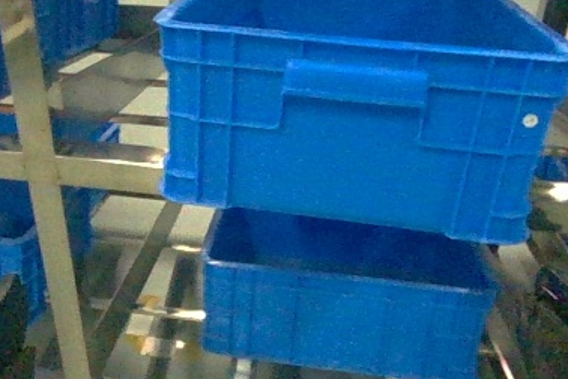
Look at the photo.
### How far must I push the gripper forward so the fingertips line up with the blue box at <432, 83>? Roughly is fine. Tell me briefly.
The blue box at <432, 83> is 13 inches ahead.

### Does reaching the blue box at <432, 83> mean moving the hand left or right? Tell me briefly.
Confirmed: right.

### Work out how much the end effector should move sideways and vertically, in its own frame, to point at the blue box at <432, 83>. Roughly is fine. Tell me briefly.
Move the gripper 6 inches right and 5 inches down.

